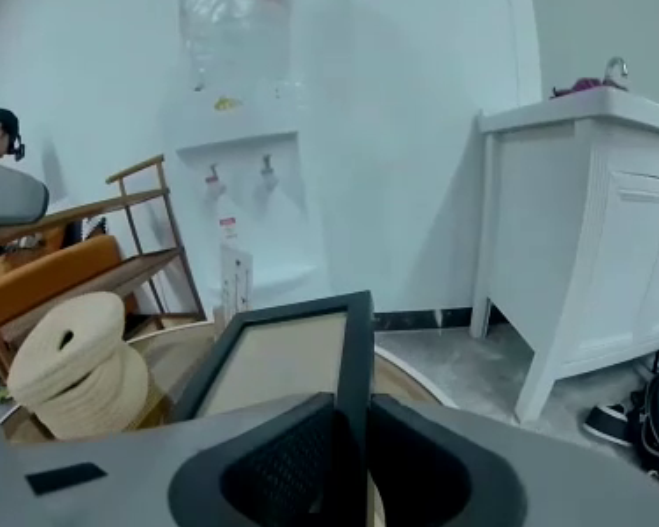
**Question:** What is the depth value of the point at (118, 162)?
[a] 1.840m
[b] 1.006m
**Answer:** [b] 1.006m

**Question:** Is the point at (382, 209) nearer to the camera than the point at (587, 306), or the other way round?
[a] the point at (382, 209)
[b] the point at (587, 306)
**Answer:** [b] the point at (587, 306)

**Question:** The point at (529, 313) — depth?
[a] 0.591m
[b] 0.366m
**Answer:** [a] 0.591m

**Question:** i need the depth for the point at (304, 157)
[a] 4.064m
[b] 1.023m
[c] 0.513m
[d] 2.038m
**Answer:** [c] 0.513m

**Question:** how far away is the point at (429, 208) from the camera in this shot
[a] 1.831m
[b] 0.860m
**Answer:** [b] 0.860m

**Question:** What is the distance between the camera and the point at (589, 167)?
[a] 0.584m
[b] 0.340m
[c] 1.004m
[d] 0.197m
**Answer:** [b] 0.340m

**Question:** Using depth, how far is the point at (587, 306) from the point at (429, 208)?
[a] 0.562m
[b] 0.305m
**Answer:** [a] 0.562m

